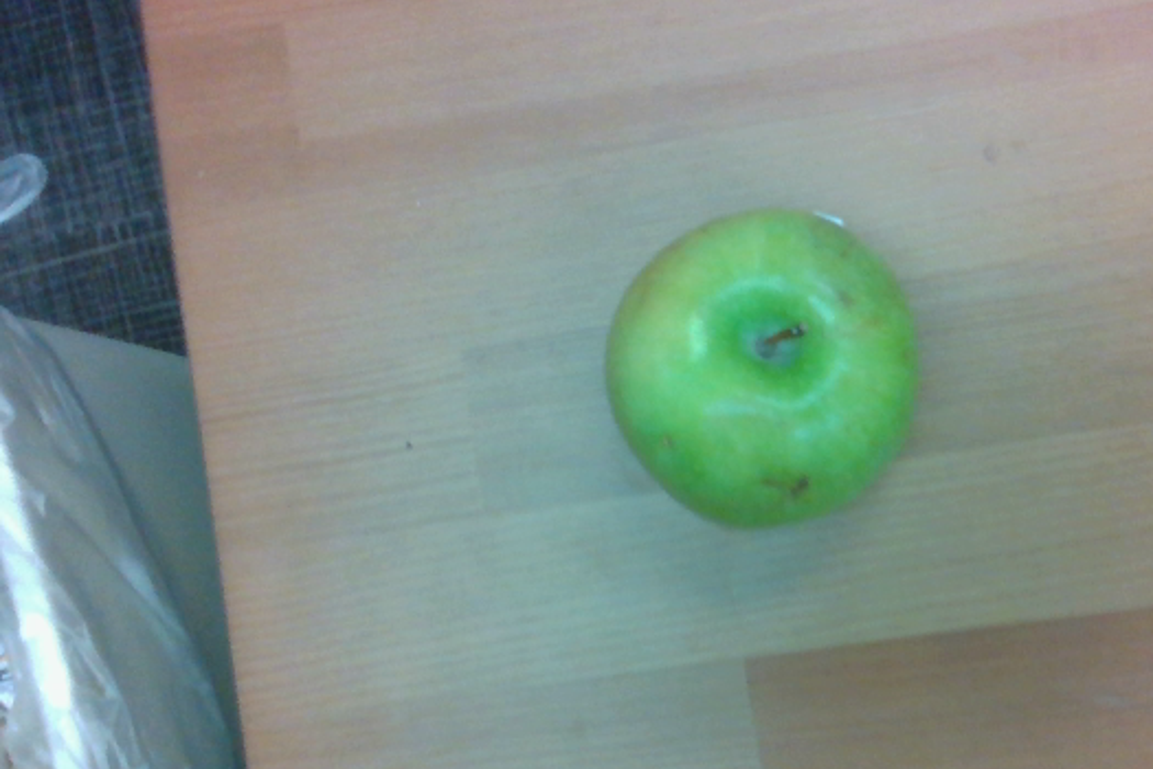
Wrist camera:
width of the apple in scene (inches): 2.5
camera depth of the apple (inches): 10.5
